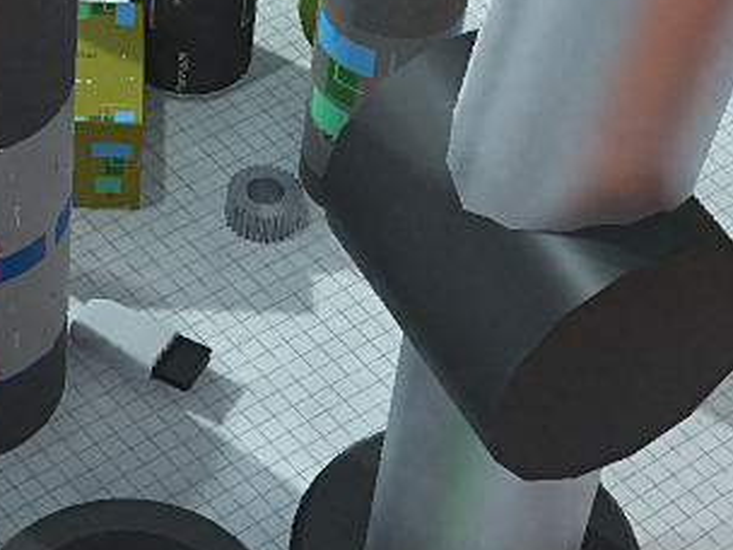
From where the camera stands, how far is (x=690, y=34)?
2.092 ft

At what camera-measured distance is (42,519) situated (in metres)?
0.851

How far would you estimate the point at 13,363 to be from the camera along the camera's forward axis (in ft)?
2.838

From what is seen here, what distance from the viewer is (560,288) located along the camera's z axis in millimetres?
676

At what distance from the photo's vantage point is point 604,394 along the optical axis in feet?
2.338

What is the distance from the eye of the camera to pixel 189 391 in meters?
0.928
